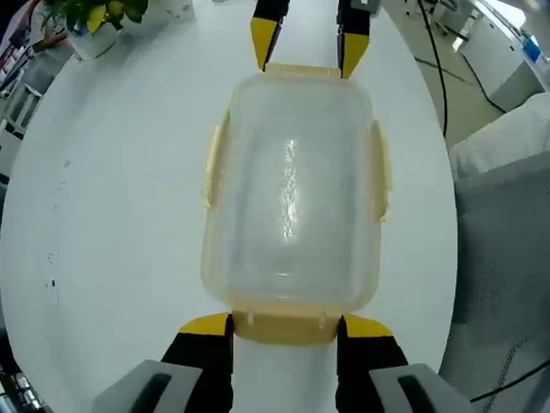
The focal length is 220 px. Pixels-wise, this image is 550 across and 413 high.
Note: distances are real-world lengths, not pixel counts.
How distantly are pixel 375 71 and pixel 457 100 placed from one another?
1567mm

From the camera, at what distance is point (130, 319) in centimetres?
19.2

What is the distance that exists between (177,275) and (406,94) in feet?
1.22

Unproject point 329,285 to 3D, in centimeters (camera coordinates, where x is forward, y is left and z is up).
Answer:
(18.2, -4.8, -7.1)

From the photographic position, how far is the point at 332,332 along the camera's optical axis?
10.6 cm

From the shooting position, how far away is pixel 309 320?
10.6cm

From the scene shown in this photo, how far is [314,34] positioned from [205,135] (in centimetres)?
26.0

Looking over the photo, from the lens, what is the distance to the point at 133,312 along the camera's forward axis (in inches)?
7.63

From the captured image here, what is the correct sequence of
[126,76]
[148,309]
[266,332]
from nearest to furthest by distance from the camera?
1. [266,332]
2. [148,309]
3. [126,76]

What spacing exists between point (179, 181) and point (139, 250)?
0.09 metres

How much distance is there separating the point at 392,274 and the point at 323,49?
32.6 cm

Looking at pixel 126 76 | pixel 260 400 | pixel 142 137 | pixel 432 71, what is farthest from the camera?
pixel 432 71

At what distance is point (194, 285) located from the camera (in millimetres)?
198

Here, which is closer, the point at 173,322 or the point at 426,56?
the point at 173,322

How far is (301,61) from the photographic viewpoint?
0.860ft

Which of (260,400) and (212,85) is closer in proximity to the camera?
(260,400)

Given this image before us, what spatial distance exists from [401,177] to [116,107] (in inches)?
17.62

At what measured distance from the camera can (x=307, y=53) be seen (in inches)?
10.53

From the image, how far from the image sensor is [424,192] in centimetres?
20.4

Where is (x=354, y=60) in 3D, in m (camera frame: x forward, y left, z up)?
(0.135, -0.060, 0.116)

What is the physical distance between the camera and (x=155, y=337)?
7.31 inches

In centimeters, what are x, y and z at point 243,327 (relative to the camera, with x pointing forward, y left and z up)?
(11.0, 1.9, -6.8)

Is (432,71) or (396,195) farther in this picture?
(432,71)
